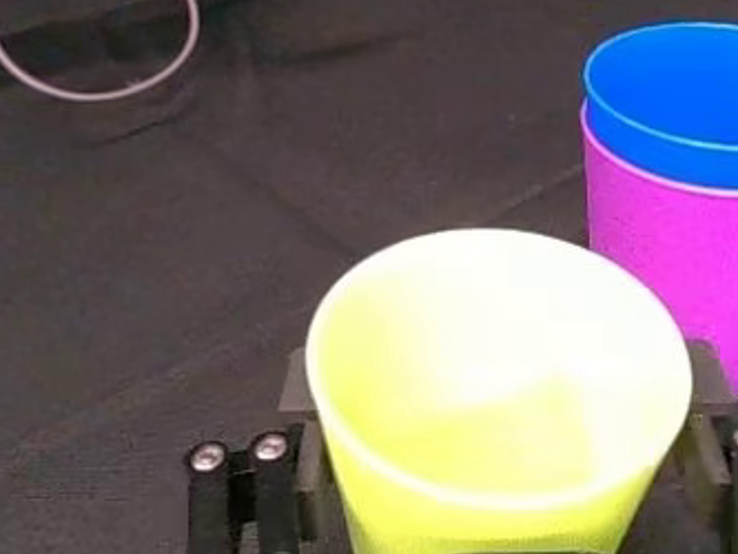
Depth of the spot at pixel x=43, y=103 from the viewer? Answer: It's roughly 40.2 cm from the lens.
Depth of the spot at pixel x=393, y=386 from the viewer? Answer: It's roughly 18.4 cm from the lens.
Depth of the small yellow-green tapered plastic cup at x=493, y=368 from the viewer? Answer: It's roughly 18.8 cm from the lens.
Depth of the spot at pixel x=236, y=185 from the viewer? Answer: It's roughly 34.0 cm from the lens.
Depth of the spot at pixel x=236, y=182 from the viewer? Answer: It's roughly 34.0 cm from the lens.
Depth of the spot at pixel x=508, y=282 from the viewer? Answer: It's roughly 17.9 cm from the lens.
